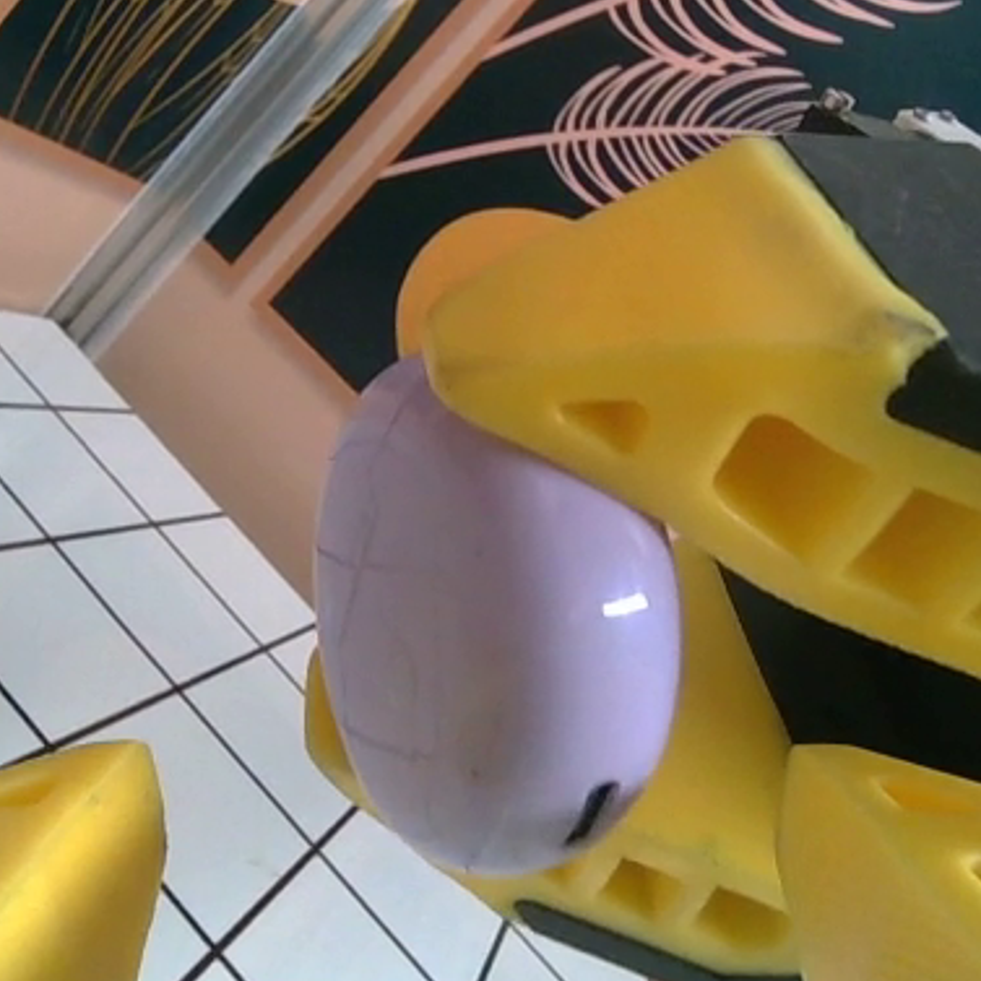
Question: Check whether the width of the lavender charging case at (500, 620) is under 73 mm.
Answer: yes

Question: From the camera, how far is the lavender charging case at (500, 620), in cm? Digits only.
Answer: 8.0

